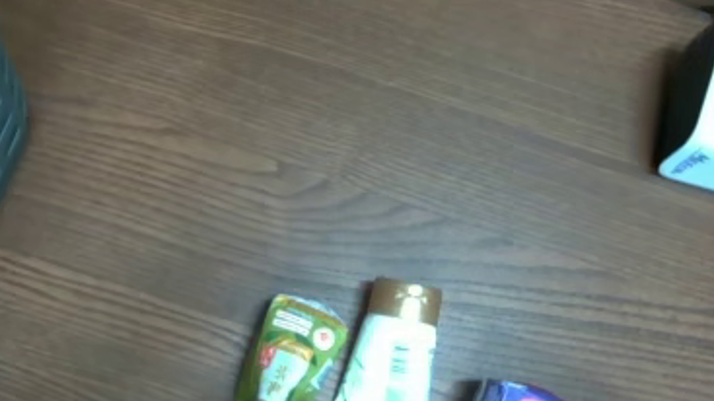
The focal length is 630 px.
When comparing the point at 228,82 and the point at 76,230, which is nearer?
the point at 76,230

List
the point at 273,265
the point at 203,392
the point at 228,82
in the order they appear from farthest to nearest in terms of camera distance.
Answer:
the point at 228,82 > the point at 273,265 > the point at 203,392

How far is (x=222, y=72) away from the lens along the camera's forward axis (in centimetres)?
48.6

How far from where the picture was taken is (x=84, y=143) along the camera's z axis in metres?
0.454

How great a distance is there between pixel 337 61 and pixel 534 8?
17.7cm

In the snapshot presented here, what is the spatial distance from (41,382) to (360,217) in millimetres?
248

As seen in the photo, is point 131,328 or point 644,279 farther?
point 644,279

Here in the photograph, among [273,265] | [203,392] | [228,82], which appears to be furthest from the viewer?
[228,82]

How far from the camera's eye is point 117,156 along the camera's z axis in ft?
1.493

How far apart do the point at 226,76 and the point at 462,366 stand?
0.915ft

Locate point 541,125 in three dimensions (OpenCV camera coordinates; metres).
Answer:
(0.147, -0.059, 0.517)

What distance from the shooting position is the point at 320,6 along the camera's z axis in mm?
514

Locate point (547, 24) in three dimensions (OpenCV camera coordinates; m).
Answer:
(0.159, -0.147, 0.544)

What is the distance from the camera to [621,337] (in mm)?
480

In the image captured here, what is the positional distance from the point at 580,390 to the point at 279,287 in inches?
9.21

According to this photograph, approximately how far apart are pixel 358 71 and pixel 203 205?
0.161 metres

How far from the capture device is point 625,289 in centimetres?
49.1

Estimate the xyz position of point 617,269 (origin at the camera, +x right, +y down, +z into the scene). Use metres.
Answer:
(0.201, 0.054, 0.494)

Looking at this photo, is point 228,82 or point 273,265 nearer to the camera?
point 273,265

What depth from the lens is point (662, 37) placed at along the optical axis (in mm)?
558

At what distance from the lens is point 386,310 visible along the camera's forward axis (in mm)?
415

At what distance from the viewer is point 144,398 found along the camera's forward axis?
1.357 feet

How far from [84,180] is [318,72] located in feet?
0.631
